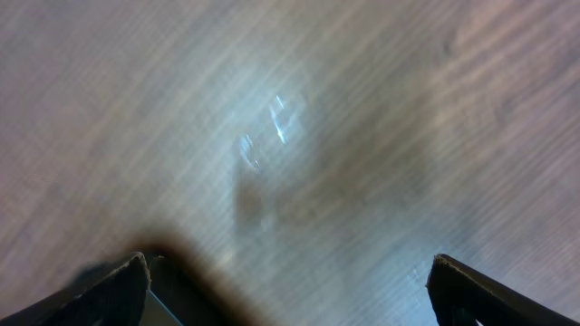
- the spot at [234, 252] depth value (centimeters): 19.7
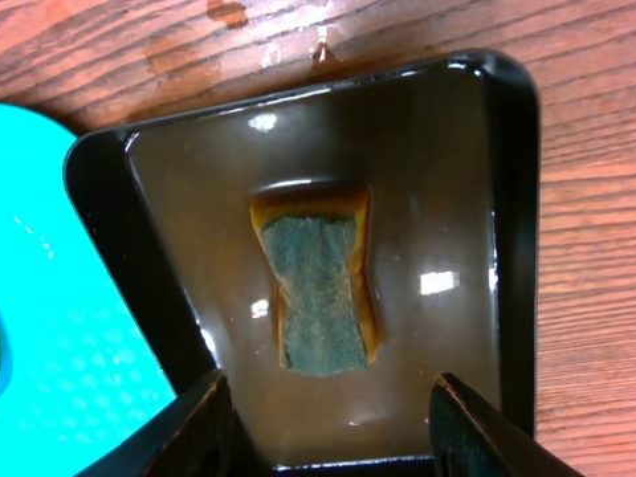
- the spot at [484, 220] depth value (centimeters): 21.2
